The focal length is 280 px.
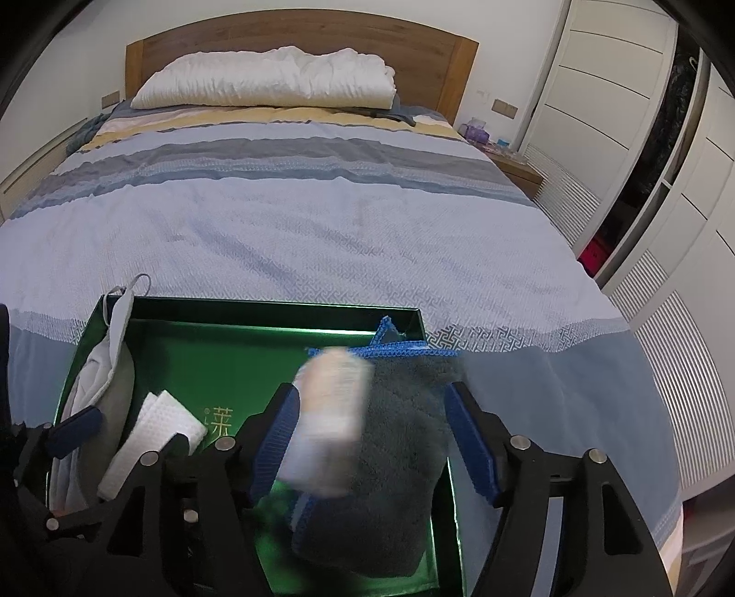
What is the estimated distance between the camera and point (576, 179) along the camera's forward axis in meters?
0.974

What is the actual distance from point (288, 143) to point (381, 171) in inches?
9.22

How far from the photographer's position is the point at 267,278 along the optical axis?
0.961 feet

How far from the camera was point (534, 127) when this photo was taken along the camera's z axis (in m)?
1.133

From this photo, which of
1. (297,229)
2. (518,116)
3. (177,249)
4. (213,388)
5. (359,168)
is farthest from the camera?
(518,116)

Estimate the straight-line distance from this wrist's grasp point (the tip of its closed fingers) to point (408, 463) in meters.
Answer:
0.059

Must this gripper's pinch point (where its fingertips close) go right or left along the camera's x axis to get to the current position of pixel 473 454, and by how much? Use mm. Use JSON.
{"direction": "right", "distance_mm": 32}

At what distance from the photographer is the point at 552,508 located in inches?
7.11

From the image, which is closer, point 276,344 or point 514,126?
point 276,344

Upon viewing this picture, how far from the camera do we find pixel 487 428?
85mm

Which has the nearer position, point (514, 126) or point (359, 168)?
point (359, 168)

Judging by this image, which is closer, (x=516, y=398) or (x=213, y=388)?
(x=213, y=388)

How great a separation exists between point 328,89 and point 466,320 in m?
0.887

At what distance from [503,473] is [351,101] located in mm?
1030

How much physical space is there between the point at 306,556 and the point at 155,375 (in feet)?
0.600

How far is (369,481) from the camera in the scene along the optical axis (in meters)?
0.145

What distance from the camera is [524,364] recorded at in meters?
0.274

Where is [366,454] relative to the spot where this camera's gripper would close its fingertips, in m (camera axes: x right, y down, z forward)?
(-0.004, 0.041, 0.023)

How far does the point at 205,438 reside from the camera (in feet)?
0.577

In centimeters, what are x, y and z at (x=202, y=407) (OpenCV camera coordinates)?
(-12.9, 6.9, 18.9)

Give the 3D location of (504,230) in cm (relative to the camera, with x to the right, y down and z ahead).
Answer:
(22.8, -14.9, 45.0)

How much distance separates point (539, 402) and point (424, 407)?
6.03 inches

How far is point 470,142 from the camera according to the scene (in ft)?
3.636

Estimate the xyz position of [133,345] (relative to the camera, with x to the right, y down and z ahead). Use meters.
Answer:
(-0.218, 0.026, 0.200)

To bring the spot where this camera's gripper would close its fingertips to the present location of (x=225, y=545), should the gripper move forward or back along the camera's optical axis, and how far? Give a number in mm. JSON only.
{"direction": "back", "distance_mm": 89}

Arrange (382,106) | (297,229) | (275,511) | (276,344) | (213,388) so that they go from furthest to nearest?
(382,106)
(297,229)
(276,344)
(213,388)
(275,511)

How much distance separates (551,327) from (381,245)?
24.0 centimetres
